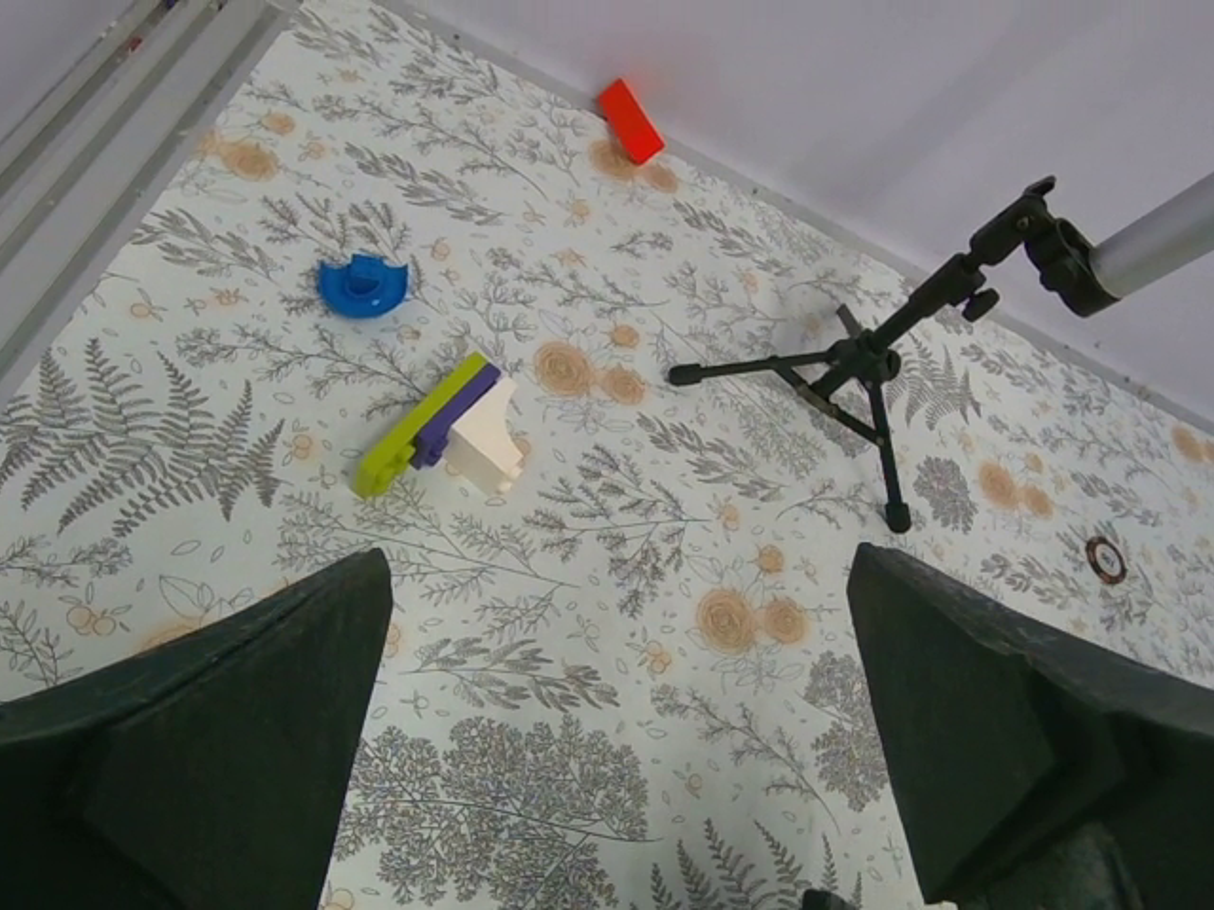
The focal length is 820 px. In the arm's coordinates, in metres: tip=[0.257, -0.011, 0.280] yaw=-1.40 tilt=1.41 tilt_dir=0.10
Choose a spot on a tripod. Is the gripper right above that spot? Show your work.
Tripod: at (862, 361)
Spot straight below the gripper: (382, 777)
Offset right in the image ≈ 0.250 m
Offset up in the image ≈ 0.260 m
Image right, in the arm's axes = (cos(yaw), sin(yaw)) = (cos(-1.40), sin(-1.40)) = (0.170, -0.985)
Image up, in the arm's axes = (-sin(yaw), cos(yaw)) = (0.985, 0.170)
Move = offset right · image right + offset up · image up = 0.250 · (0.170, -0.985) + 0.260 · (0.985, 0.170) = (0.299, -0.202) m
Goal = tip + move = (0.257, -0.011) + (0.299, -0.202) = (0.556, -0.213) m
Length of the move = √(0.299² + (-0.202)²) = 0.361 m
Lined up (within 0.02 m)? 0.361 ≥ 0.02, so no
